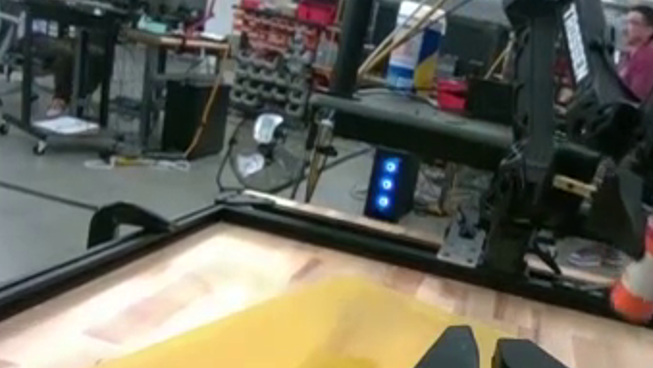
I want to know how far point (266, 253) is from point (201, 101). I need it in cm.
Somewhere around 362.6 centimetres.
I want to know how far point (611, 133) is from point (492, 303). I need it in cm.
Somewhere around 38.2 centimetres.
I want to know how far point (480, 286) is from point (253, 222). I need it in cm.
Somewhere around 35.0 centimetres.
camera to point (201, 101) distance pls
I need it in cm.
431.8 centimetres.
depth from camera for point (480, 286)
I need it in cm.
Somewhere near 87.4 centimetres.
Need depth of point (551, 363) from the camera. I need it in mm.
It's 83 millimetres away.
